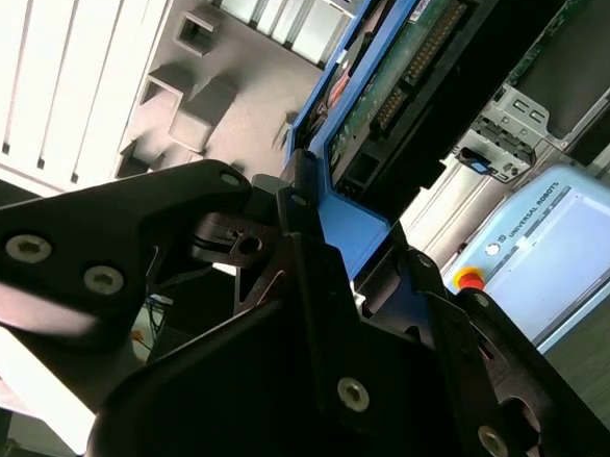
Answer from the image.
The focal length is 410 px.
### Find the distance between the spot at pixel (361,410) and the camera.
I'd estimate 6.5 centimeters.

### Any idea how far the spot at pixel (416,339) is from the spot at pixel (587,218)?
Just about 49.5 centimeters.

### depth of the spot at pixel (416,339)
It's about 9.7 centimeters away.

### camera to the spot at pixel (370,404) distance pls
Around 6.7 centimeters.

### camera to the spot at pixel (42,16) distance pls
40.8 centimeters, roughly.

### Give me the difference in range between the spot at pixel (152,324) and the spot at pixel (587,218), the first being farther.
About 103.1 centimeters.

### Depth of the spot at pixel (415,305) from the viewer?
Roughly 10.8 centimeters from the viewpoint.

